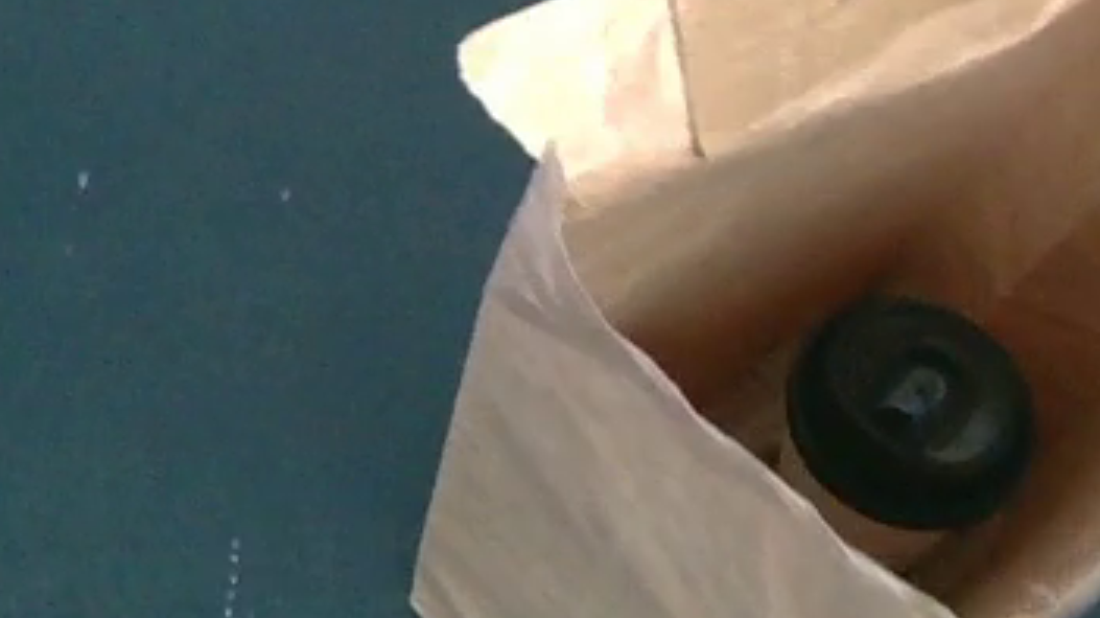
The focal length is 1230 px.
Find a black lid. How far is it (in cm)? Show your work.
Position in the image: (910, 406)
Opposite edges: (806, 344), (1017, 485)
Apparent size = √((1017 - 806)² + (485 - 344)²) = 254 px
Real size ≈ 8.5 cm
Distance = focal length × real size / apparent size = 1230 × 8.5 / 254 = 41.2 cm
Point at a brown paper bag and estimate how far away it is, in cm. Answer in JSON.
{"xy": [1051, 92], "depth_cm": 41.8}
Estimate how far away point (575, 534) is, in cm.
29.1
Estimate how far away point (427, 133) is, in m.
0.59
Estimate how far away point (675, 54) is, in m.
0.27
